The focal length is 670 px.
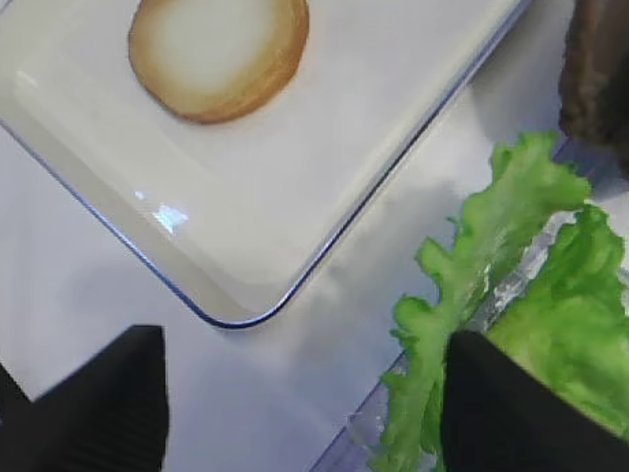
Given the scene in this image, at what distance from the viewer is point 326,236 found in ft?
0.990

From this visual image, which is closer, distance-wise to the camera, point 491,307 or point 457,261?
point 457,261

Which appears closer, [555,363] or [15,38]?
[555,363]

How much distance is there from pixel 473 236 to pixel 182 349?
0.612 feet

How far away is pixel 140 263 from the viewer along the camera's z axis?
33.3 centimetres

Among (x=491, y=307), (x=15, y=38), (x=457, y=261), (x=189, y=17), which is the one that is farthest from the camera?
(x=15, y=38)

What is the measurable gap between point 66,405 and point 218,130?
259 millimetres

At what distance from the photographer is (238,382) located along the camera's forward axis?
300mm

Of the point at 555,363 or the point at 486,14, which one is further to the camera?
the point at 486,14

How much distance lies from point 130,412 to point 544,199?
0.158 metres

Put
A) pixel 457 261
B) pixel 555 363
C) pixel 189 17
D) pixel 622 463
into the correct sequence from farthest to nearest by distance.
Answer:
pixel 189 17
pixel 555 363
pixel 457 261
pixel 622 463

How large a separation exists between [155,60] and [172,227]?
8.6cm

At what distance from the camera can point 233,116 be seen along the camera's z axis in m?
0.327

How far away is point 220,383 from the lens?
303 mm

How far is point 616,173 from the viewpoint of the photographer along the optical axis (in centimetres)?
26.9

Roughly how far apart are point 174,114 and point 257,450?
0.569ft

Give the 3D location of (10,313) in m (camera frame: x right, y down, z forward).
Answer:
(-0.160, 0.041, 0.353)

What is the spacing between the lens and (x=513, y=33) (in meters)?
0.300

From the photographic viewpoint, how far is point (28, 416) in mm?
85

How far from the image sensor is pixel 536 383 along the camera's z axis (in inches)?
3.88

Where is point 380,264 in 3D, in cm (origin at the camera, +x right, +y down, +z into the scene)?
(2.9, 1.3, 29.2)

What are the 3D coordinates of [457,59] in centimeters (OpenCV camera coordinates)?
(6.5, -8.0, 30.2)

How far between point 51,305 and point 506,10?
0.868ft
